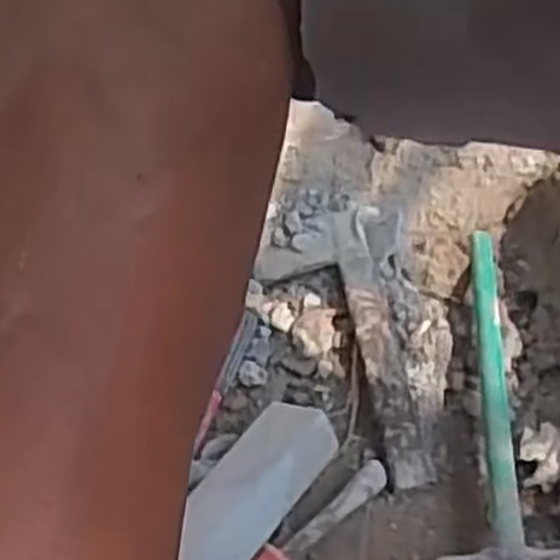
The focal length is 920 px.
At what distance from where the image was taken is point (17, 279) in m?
0.160

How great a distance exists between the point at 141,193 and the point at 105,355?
0.030m

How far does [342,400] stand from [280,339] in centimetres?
8.4

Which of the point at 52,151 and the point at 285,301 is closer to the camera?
the point at 52,151

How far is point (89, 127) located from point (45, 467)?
0.061 m

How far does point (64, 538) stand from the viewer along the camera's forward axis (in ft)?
0.522

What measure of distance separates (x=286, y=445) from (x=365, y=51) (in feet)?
1.925

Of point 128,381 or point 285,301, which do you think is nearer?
point 128,381

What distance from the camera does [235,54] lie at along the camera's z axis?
17.5 centimetres

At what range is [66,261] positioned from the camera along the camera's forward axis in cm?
16.2

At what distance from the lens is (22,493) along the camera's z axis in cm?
15.8

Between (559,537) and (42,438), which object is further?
(559,537)

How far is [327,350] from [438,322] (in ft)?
0.345

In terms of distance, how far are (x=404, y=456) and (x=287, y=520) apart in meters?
0.109

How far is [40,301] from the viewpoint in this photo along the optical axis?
16.0cm

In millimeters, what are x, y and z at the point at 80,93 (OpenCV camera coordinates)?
(-37, -34, 164)

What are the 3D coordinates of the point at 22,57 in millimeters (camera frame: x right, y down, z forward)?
(-48, -42, 167)

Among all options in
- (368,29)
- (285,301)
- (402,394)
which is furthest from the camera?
(285,301)

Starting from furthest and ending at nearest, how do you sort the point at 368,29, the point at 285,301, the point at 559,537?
the point at 285,301
the point at 559,537
the point at 368,29

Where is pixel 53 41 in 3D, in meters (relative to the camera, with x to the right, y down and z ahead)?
(-0.042, -0.044, 0.166)

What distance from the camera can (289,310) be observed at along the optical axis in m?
0.895

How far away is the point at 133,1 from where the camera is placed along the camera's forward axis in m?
0.170

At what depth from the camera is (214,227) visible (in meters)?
0.174
